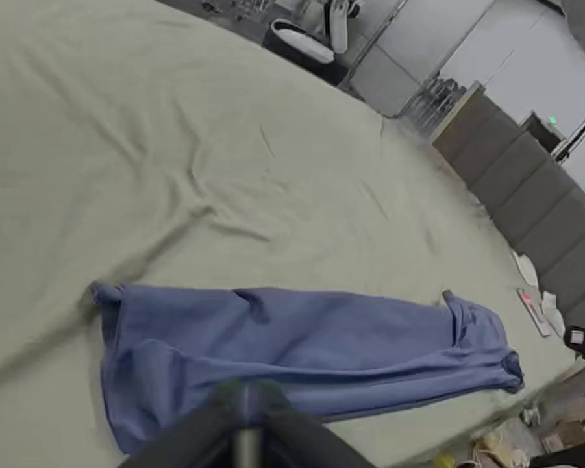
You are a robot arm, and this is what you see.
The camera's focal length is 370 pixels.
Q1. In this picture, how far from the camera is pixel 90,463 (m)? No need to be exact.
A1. 0.17 meters from the camera.

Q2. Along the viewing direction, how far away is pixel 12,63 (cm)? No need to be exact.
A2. I'd say 36 centimeters.

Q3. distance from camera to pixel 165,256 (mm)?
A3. 320 millimeters.

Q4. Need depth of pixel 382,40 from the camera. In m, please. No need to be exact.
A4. The camera is 3.44 meters from pixel 382,40.

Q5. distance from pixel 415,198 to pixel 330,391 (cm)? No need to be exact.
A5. Around 69 centimeters.

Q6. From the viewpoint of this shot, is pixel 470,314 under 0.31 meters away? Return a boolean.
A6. false

